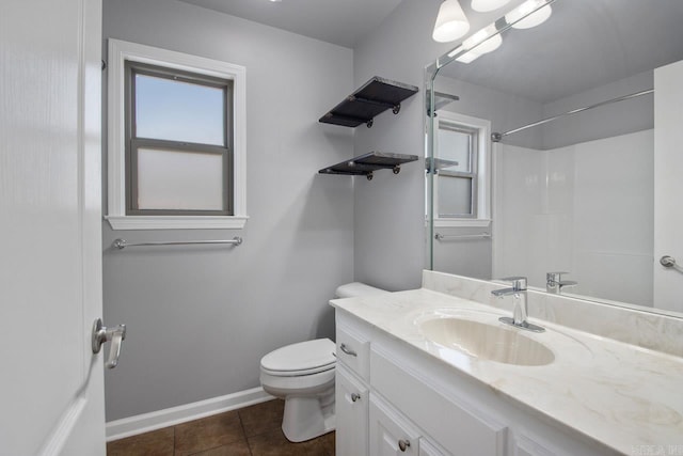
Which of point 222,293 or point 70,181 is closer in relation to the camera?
point 70,181

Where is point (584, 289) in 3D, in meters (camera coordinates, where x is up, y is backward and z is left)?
(-0.21, -1.04, -0.82)

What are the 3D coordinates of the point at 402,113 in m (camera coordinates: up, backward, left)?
(0.68, -1.85, -0.37)

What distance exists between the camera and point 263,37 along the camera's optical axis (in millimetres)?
2066

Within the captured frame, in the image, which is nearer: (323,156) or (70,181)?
(70,181)

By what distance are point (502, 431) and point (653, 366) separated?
44 cm

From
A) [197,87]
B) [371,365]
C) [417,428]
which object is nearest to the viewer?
[417,428]

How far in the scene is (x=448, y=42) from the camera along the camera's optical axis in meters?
1.53

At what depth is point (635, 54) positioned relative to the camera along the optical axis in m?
0.92

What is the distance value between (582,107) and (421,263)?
0.99 metres

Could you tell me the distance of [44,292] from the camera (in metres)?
0.42

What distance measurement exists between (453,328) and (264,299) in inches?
51.6

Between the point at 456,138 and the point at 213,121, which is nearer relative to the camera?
the point at 456,138

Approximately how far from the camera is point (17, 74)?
13.8 inches

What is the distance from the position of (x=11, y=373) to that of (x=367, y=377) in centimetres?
101

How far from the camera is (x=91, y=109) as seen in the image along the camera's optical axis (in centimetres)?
63

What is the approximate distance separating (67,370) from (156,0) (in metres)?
2.11

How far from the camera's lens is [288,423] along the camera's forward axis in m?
1.71

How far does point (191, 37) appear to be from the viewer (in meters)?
1.88

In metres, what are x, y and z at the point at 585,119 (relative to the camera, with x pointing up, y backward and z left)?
(0.37, -1.04, -0.82)

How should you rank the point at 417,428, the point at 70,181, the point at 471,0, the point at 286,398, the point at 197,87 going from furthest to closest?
the point at 197,87 → the point at 286,398 → the point at 471,0 → the point at 417,428 → the point at 70,181

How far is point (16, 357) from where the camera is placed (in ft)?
1.13

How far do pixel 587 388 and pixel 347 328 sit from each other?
2.66 ft
